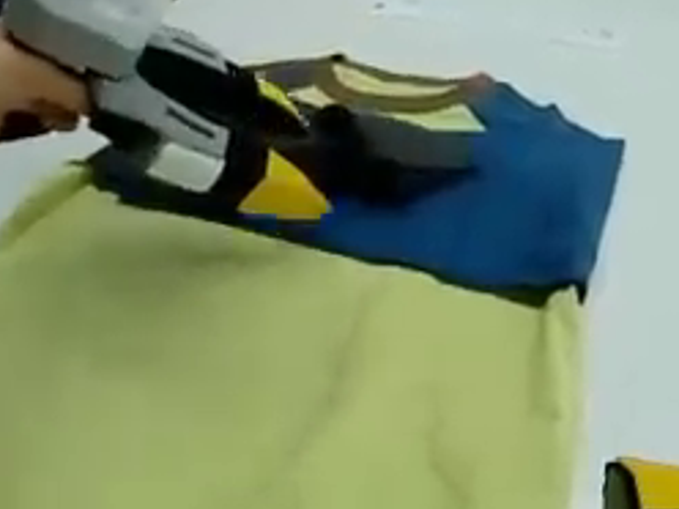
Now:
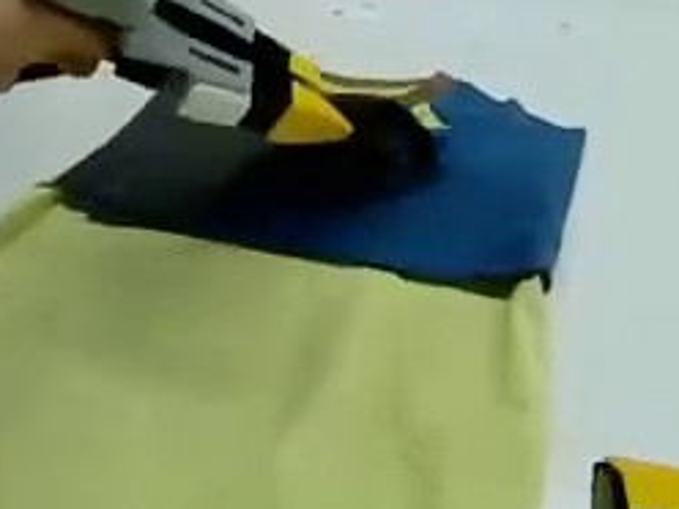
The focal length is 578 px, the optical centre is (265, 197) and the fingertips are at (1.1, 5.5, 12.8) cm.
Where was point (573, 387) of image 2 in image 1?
[601, 397]
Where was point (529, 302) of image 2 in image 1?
[564, 312]
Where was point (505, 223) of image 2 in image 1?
[541, 231]
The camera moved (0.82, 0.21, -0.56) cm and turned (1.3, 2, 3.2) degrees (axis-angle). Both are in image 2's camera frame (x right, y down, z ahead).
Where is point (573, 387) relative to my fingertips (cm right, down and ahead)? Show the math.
Same point in image 1: (601, 397)
Lens distortion: too large to triangulate
Depth ≈ 21.1 cm
Right of the camera ≈ 13.1 cm
Down from the camera ≈ 8.0 cm
From the fingertips = (right, down, depth) - fingertips = (13.1, 8.0, 21.1) - (1.1, 5.5, 12.8) = (12.0, 2.5, 8.3) cm
Between the fingers? no
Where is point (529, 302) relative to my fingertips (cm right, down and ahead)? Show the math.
Same point in image 1: (564, 312)
Lens distortion: too large to triangulate
Depth ≈ 23.9 cm
Right of the camera ≈ 12.0 cm
Down from the camera ≈ 4.7 cm
From the fingertips = (right, down, depth) - fingertips = (12.0, 4.7, 23.9) - (1.1, 5.5, 12.8) = (10.9, -0.8, 11.1) cm
Between the fingers? no
